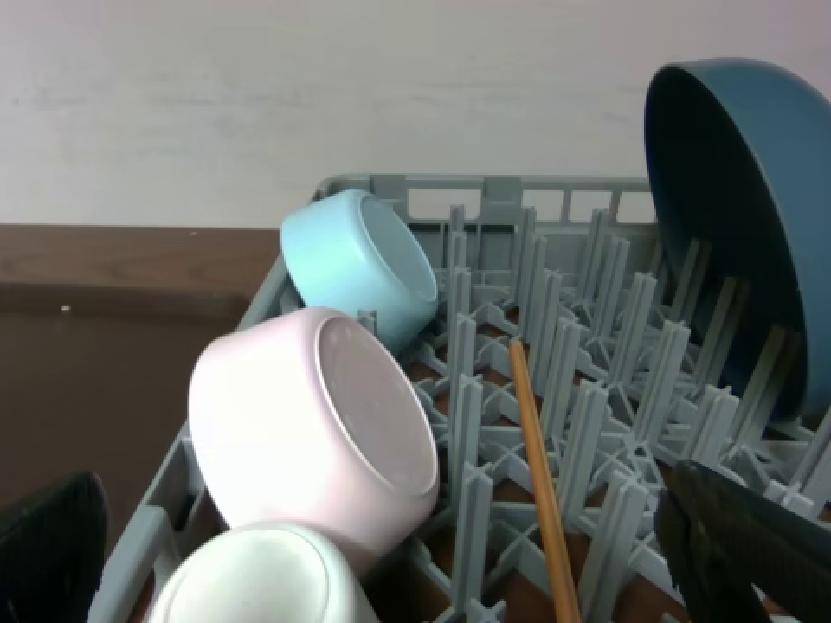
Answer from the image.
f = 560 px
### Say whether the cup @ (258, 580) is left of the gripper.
yes

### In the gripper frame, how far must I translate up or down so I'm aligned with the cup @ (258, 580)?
6.4 centimeters down

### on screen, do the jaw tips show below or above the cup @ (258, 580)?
above

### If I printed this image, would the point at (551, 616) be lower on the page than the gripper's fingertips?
yes

